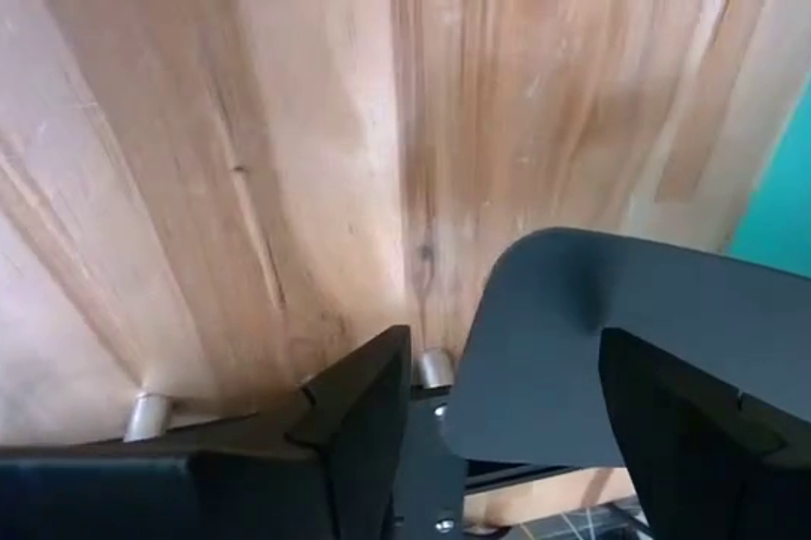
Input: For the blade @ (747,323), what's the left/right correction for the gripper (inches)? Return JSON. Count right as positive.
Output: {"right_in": 2.2}
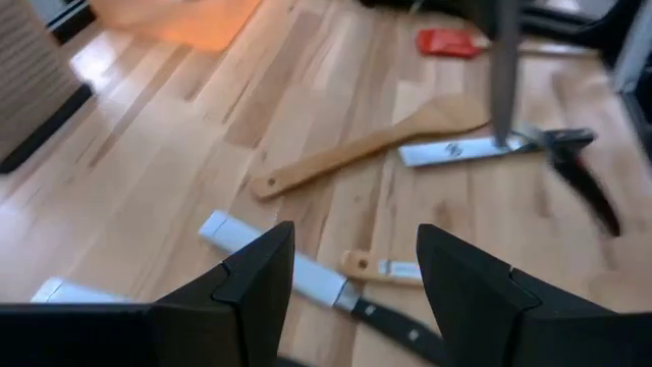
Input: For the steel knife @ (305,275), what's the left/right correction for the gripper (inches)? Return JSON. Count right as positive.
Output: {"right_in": -1.2}
